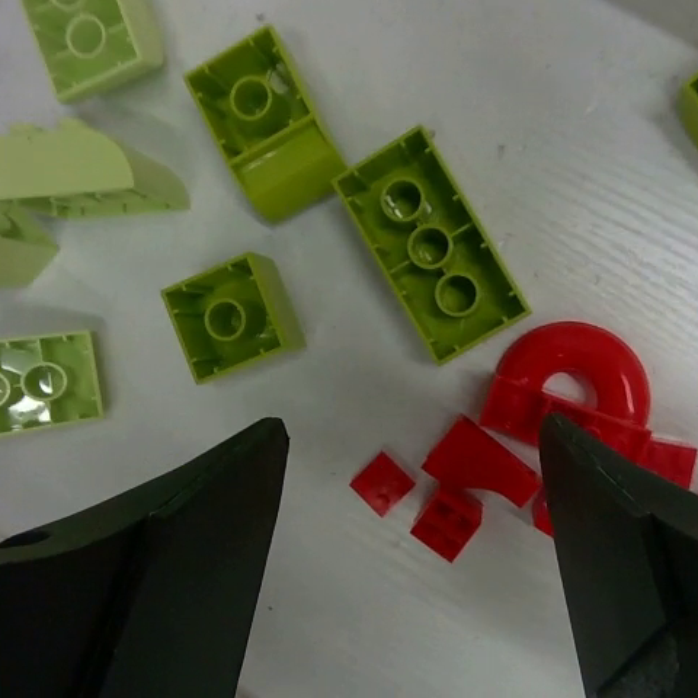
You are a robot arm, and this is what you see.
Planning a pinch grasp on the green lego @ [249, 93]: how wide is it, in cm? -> My estimate is 3.2 centimeters.
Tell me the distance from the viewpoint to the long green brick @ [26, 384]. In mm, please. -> About 189 millimeters.
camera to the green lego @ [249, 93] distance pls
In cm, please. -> Somewhere near 17.4 centimeters.
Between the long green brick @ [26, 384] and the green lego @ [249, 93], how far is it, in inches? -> About 4.7 inches.
